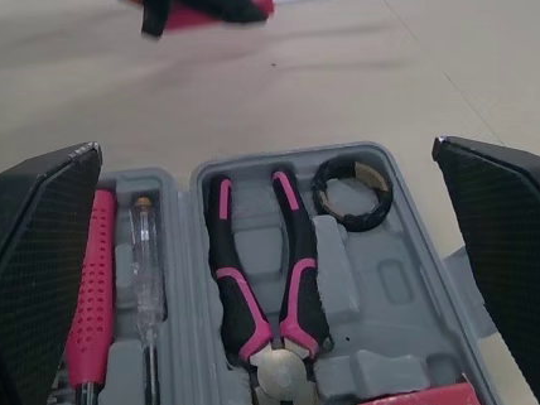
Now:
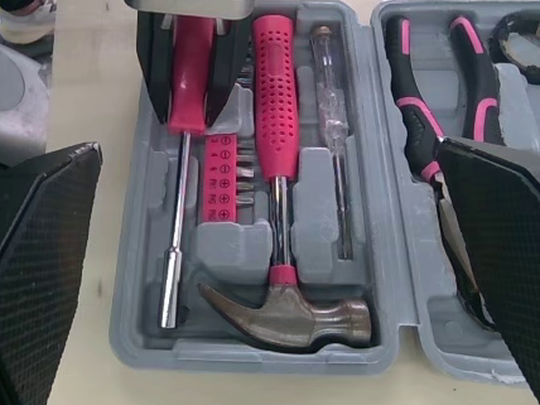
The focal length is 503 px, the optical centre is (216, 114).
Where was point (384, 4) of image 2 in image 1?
[203, 166]
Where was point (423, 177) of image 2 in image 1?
[240, 360]
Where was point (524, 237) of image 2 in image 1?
on the gripper
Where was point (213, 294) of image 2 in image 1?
out of view
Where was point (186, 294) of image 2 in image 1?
out of view
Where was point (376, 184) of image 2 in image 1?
[187, 380]
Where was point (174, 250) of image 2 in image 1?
out of view
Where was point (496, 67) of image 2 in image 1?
[313, 221]
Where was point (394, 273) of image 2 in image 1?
out of view
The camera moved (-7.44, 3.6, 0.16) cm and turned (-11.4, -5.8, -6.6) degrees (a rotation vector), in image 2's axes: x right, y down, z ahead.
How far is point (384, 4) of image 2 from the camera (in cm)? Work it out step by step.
In image 1: (203, 166)
Lens distortion: small
With the camera's turn undone = (203, 166) rotated by (11.4, 5.8, 6.6) degrees = (254, 67)
Shift in x = 254 - 384 = -130 px
Pixels from centre = 254 - 216 = 38 px
Depth = (focal length * move right - pixels from centre * move ahead) / shift = (503 * (-7.44) - 38 * 0.16) / (-130) = (-3742.32 - 6.08) / (-130) = -3748.4 / (-130) = 28.8 cm
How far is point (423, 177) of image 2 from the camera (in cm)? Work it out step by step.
In image 1: (240, 360)
Lens distortion: small
With the camera's turn undone = (240, 360) rotated by (11.4, 5.8, 6.6) degrees = (267, 251)
Shift in x = 267 - 423 = -156 px
Pixels from centre = 267 - 216 = 51 px
Depth = (focal length * move right - pixels from centre * move ahead) / shift = (503 * (-7.44) - 51 * 0.16) / (-156) = (-3742.32 - 8.16) / (-156) = -3750.48 / (-156) = 24.0 cm
